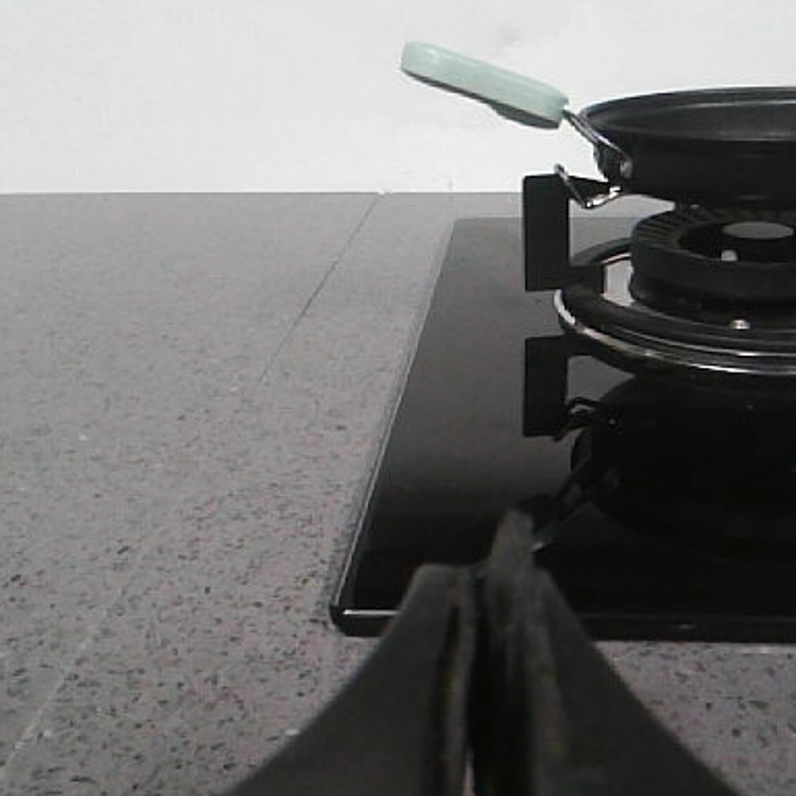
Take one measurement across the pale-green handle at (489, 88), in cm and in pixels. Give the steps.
True span ≈ 6.6 cm
Endpoints: (402, 57), (569, 117)
Span in the image = √((569 - 402)² + (117 - 57)²) = 177 px
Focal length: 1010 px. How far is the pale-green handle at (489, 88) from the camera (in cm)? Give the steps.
Depth = focal length × true span / span in the image = 1010 × 6.6 / 177 = 37.7 cm
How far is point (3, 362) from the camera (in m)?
0.42
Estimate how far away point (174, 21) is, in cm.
67.2
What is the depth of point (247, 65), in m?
0.68
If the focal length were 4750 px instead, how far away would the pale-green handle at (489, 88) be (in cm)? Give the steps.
Depth = focal length × true span / span in the image = 4750 × 6.6 / 177 = 177.1 cm
